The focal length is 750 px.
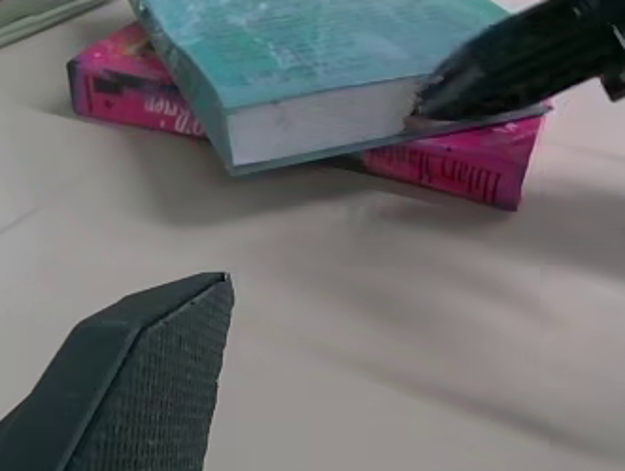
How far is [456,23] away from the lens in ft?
1.209

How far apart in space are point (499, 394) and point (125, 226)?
166mm

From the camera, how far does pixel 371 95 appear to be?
1.040ft

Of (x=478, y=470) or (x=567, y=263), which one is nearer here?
(x=478, y=470)

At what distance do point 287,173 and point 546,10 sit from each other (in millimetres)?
138

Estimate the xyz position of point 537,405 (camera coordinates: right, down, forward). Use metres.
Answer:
(0.073, 0.056, 0.235)

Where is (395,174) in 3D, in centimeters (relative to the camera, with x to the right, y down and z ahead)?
(3.9, -2.8, 34.7)

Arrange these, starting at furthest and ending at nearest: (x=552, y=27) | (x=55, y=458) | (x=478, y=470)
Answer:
(x=552, y=27) > (x=478, y=470) > (x=55, y=458)

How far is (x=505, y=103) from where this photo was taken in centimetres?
30.7

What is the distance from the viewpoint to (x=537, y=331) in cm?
26.4

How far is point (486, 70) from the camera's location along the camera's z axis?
298mm

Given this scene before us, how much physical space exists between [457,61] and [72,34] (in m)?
0.269

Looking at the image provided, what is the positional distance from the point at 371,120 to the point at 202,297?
240 mm

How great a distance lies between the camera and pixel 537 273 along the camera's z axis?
29.2 centimetres

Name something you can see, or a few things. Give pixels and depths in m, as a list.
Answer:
- pink book [459,157]: 0.332 m

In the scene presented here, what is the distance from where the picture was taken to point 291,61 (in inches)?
13.07

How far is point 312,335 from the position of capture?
0.262 metres

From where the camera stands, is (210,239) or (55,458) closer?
(55,458)
